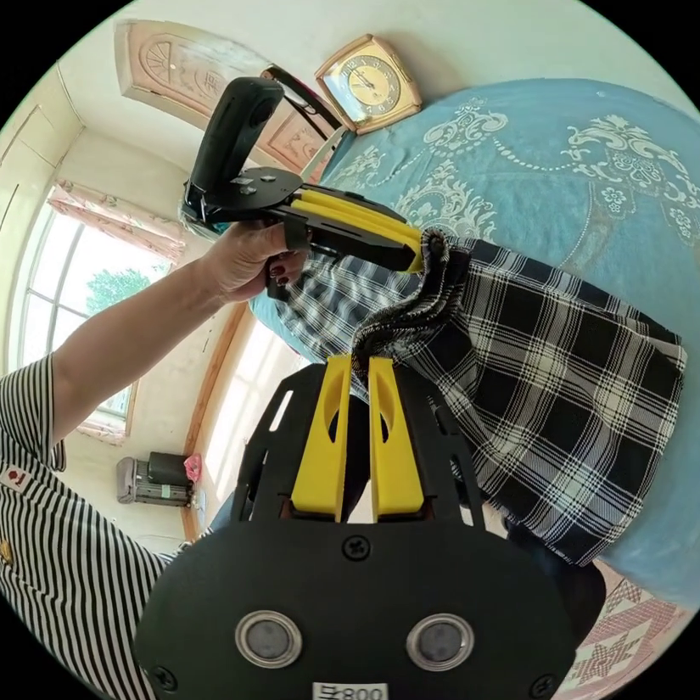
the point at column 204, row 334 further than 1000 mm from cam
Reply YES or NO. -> YES
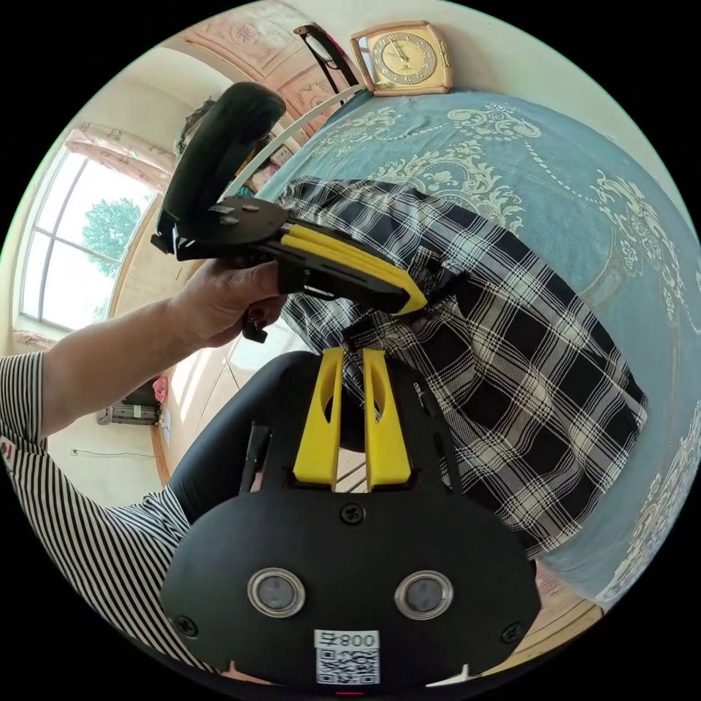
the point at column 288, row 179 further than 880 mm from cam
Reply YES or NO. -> NO
